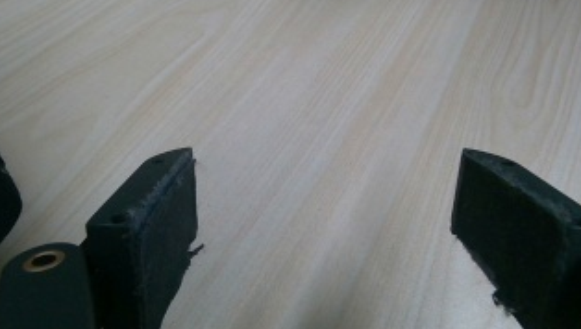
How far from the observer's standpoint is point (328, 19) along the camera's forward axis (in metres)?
0.225

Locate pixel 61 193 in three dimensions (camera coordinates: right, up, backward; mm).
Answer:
(-89, -11, -157)

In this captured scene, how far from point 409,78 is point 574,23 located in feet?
0.395

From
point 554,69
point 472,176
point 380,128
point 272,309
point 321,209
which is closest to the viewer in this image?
point 472,176

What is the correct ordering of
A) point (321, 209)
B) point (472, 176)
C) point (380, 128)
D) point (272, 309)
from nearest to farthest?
point (472, 176)
point (272, 309)
point (321, 209)
point (380, 128)

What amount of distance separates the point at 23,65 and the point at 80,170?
7.6cm

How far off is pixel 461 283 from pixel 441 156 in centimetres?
5.6

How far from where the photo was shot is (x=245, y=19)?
0.222 m

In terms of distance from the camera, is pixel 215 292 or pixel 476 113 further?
pixel 476 113

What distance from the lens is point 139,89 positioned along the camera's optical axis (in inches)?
7.44

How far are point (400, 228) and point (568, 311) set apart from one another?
0.279 ft

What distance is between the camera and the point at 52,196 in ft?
0.510

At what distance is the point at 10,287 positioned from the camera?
0.062 m

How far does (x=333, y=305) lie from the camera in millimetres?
137

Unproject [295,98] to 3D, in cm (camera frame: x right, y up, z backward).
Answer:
(0.2, 3.1, -19.0)

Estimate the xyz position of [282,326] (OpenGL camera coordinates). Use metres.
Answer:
(-0.003, -0.053, -0.133)

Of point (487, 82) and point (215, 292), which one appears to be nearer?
point (215, 292)

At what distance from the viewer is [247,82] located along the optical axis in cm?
19.5

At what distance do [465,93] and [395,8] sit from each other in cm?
7.3

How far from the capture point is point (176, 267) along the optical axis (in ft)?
0.277

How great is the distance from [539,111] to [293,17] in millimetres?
136

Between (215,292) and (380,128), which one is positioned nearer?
(215,292)

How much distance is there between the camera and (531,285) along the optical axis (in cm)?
7.3
